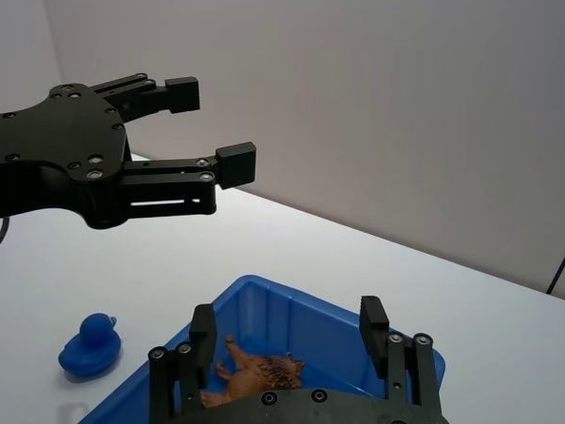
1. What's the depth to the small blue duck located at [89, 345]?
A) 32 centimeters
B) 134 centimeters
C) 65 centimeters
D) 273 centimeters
A)
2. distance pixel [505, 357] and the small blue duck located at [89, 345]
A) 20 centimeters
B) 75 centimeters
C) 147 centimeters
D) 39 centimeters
D)
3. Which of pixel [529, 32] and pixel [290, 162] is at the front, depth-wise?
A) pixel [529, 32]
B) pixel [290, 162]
A)
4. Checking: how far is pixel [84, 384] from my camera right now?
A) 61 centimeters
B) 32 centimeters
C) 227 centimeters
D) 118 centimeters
B)
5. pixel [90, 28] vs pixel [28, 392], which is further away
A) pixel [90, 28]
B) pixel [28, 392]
A)
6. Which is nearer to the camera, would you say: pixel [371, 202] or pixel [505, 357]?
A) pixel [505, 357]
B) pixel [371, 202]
A)
